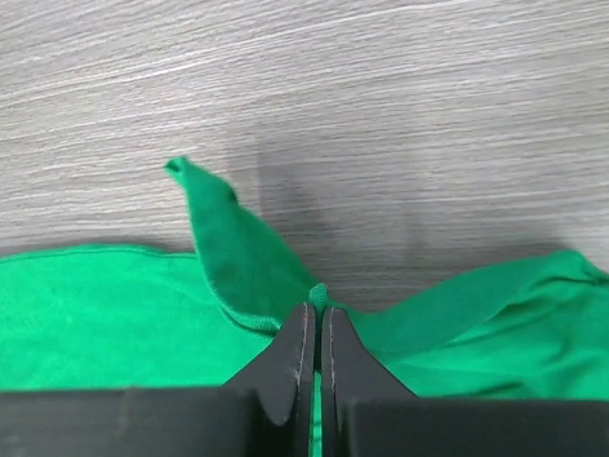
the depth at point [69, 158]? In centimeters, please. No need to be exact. 34 cm.
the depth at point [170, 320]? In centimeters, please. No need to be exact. 31 cm.
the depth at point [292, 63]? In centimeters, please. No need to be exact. 28 cm.
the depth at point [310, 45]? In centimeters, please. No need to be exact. 28 cm.
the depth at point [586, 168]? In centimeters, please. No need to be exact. 23 cm.
